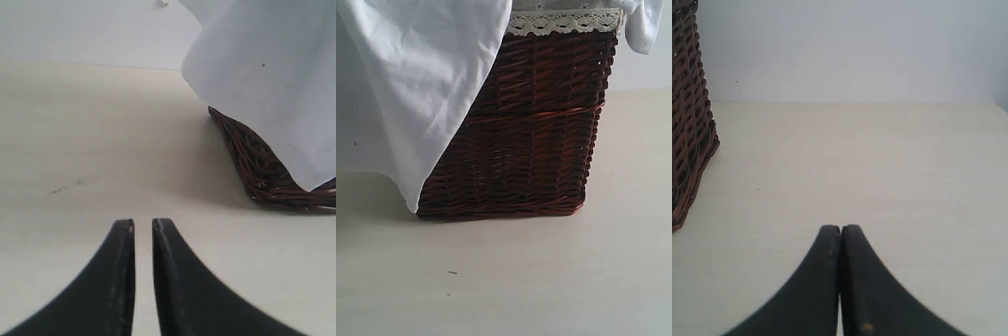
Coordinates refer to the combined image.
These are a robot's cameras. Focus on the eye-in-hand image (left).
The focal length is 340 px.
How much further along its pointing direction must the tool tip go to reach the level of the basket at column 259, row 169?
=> 259 mm
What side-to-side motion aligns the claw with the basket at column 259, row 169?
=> 134 mm right
